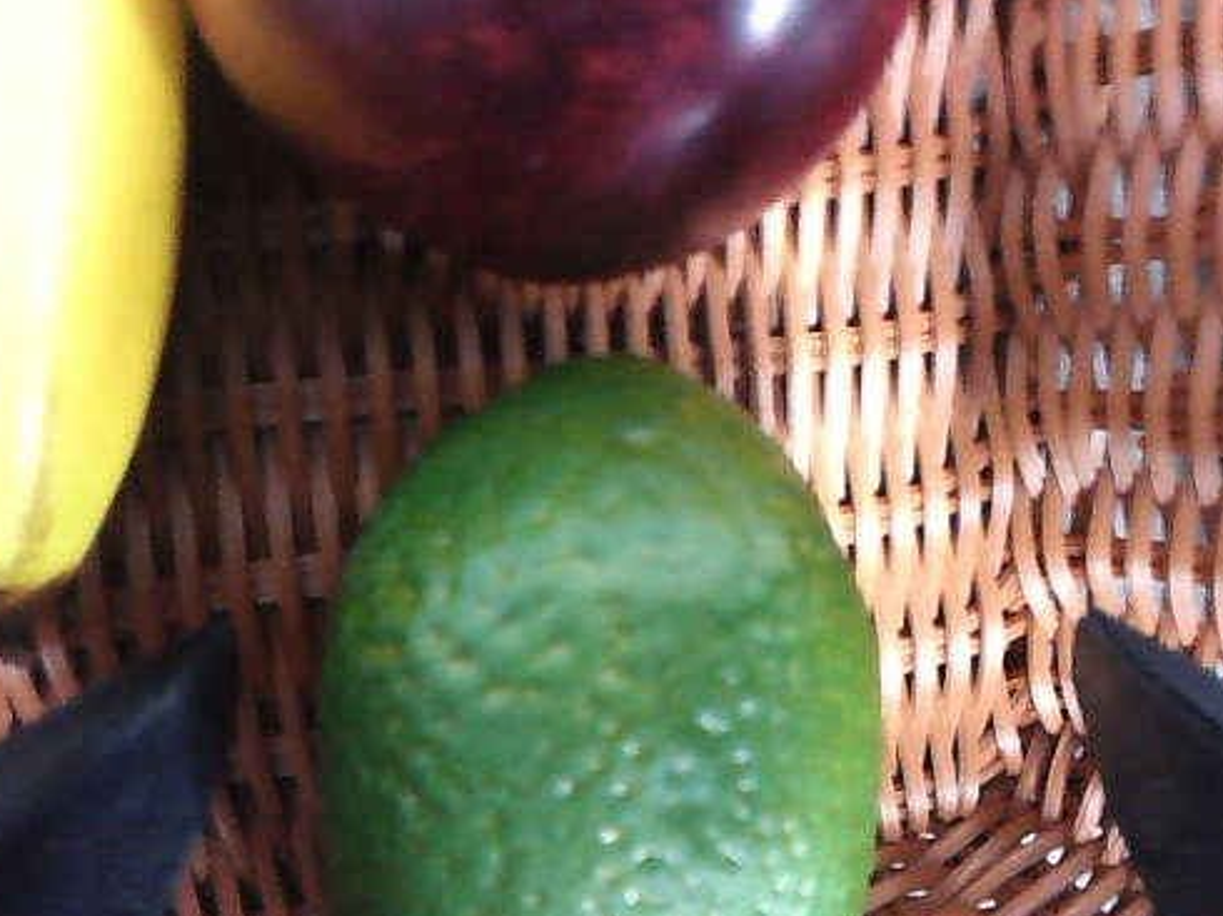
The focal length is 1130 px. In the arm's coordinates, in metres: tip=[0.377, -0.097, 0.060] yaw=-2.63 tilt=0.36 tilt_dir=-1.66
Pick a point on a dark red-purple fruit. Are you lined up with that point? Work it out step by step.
Dark red-purple fruit: pixel (567, 1)
Going straight down, the gripper lands at: (669, 647)
Gap right in the picture ≈ -0.014 m
Gap up in the picture ≈ 0.059 m
Picture right, in the arm's axes = (cos(yaw), sin(yaw)) = (cos(-2.63), sin(-2.63)) = (-0.872, -0.490)
Picture up, in the arm's axes = (-sin(yaw), cos(yaw)) = (0.490, -0.872)
Move = gap right × picture right + gap up × picture up = -0.014 × (-0.872, -0.490) + 0.059 × (0.490, -0.872) = (0.041, -0.045) m
Target = tip + move = (0.377, -0.097) + (0.041, -0.045) = (0.418, -0.142) m
Length of the move = √(0.041² + (-0.045)²) = 0.061 m
Lined up (within 0.02 m)? 0.061 ≥ 0.02, so no
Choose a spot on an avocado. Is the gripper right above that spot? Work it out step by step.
Avocado: pixel (605, 687)
Going straight down, the gripper lands at: (669, 647)
Gap right in the picture ≈ -0.010 m
Gap up in the picture ≈ 0.005 m, ignoring height (the point only appears below the landing spot because of the viewpoint)
Picture right, in the arm's axes = (cos(yaw), sin(yaw)) = (cos(-2.63), sin(-2.63)) = (-0.872, -0.490)
Picture up, in the arm's axes = (-sin(yaw), cos(yaw)) = (0.490, -0.872)
Move = gap right × picture right + gap up × picture up = -0.010 × (-0.872, -0.490) + 0.005 × (0.490, -0.872) = (0.011, 0.001) m
Target = tip + move = (0.377, -0.097) + (0.011, 0.001) = (0.388, -0.096) m
Length of the move = √(0.011² + 0.001²) = 0.011 m
Lined up (within 0.02 m)? 0.011 < 0.02, so yes
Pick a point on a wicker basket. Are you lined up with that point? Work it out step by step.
Wicker basket: pixel (1141, 275)
Going straight down, the gripper lands at: (669, 647)
Gap right in the picture ≈ 0.059 m
Gap up in the picture ≈ 0.040 m
Picture right, in the arm's axes = (cos(yaw), sin(yaw)) = (cos(-2.63), sin(-2.63)) = (-0.872, -0.490)
Picture up, in the arm's axes = (-sin(yaw), cos(yaw)) = (0.490, -0.872)
Move = gap right × picture right + gap up × picture up = 0.059 × (-0.872, -0.490) + 0.040 × (0.490, -0.872) = (-0.032, -0.064) m
Target = tip + move = (0.377, -0.097) + (-0.032, -0.064) = (0.345, -0.161) m
Length of the move = √((-0.032)² + (-0.064)²) = 0.072 m
Lined up (within 0.02 m)? 0.072 ≥ 0.02, so no
